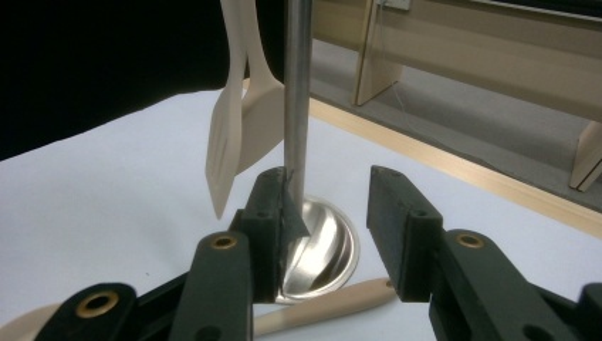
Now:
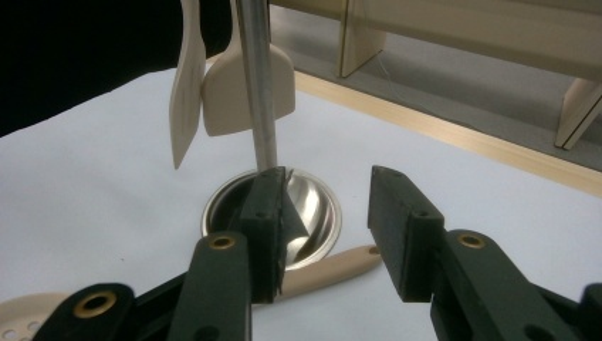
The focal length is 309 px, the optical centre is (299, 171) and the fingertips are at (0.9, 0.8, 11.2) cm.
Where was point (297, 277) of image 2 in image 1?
[313, 305]
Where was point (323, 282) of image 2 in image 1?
[338, 311]
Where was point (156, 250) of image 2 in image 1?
[177, 270]
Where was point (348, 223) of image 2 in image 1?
[366, 254]
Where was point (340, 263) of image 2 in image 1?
[356, 294]
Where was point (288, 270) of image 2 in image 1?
[304, 298]
